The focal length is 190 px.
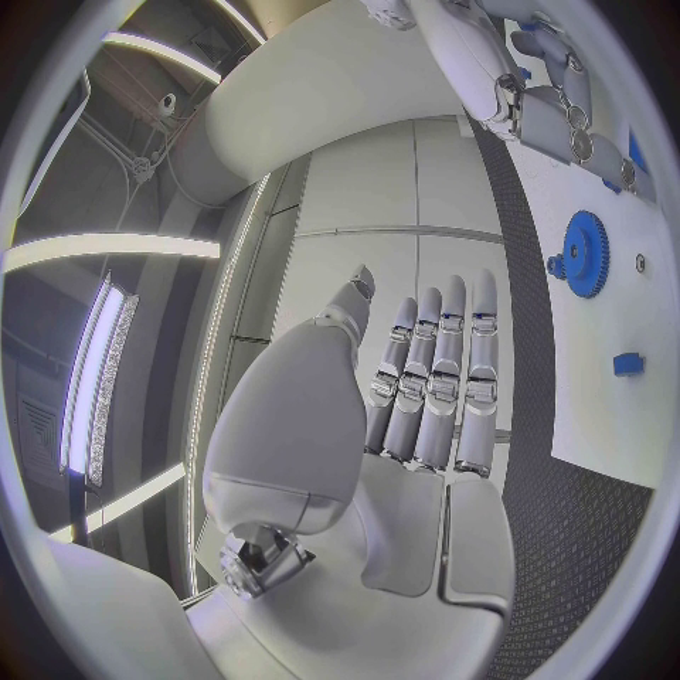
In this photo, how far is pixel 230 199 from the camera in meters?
1.360

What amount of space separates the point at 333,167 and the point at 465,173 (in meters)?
0.833

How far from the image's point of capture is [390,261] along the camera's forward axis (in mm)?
881

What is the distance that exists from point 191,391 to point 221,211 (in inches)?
50.66

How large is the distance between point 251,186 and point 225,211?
0.989 feet

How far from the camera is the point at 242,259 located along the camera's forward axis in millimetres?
1354

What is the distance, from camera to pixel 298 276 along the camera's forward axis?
1.073 meters

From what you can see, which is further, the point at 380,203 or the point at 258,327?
the point at 258,327

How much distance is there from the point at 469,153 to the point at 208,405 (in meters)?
2.228

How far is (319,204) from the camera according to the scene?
109.5 centimetres

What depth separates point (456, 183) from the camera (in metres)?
0.794

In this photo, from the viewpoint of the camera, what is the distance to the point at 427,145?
0.878 metres

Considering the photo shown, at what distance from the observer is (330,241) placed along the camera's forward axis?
3.351ft

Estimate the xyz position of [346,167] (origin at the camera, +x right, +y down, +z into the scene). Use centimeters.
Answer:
(2.1, -91.7, 106.3)

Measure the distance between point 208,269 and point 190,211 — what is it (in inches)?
20.50

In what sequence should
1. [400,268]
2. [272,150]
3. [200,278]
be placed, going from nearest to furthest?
1. [400,268]
2. [272,150]
3. [200,278]

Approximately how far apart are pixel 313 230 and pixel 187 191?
1235mm

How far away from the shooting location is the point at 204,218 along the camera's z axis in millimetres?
1316

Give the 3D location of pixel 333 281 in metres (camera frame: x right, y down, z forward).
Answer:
(-0.050, -0.256, 0.978)

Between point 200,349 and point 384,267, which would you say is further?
point 200,349

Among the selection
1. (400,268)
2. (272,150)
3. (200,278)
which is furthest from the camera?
(200,278)

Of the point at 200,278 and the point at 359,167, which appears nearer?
the point at 359,167

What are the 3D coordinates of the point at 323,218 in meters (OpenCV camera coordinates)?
(-0.117, -0.596, 1.063)
